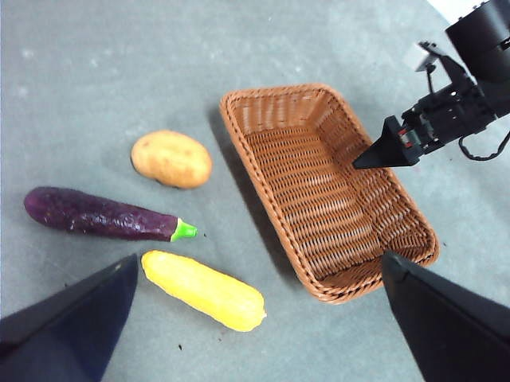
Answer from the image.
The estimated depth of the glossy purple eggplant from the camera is 14 in.
